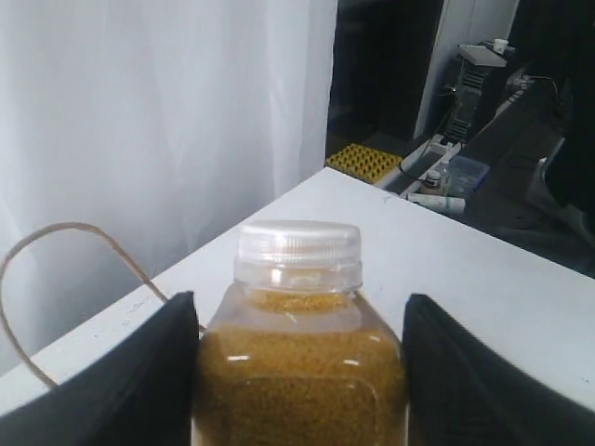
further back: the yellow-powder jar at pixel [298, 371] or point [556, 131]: Point [556, 131].
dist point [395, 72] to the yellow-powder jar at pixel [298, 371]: 8.7 ft.
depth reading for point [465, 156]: 8.2 ft.
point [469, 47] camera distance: 8.6 ft.
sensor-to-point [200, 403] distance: 0.3 ft.
